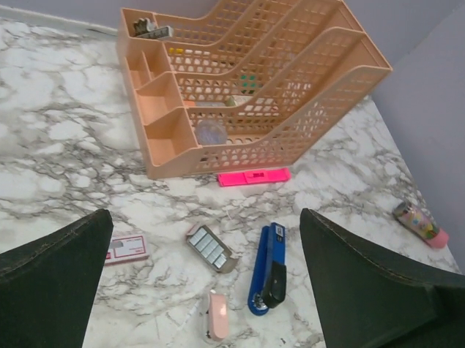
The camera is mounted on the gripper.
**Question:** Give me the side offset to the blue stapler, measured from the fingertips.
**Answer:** Measured sideways from the fingers, the position of the blue stapler is 77 mm to the right.

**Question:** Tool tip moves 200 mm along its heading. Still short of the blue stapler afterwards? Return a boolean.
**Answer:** false

